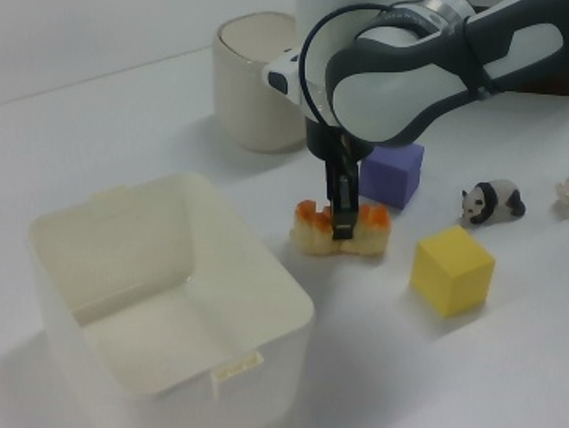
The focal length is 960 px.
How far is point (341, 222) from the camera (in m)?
1.031
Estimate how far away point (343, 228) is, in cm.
106.0
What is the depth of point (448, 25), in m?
0.843
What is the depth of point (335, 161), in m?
0.985
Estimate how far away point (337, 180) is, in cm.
99.5
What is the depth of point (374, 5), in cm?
87.3
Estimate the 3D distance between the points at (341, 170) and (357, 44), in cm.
21.6
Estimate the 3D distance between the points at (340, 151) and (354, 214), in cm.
7.2
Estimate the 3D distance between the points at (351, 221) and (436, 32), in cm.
28.5
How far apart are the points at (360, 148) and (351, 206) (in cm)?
6.1
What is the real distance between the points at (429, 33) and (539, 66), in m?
0.125
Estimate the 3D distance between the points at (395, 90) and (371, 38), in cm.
5.9
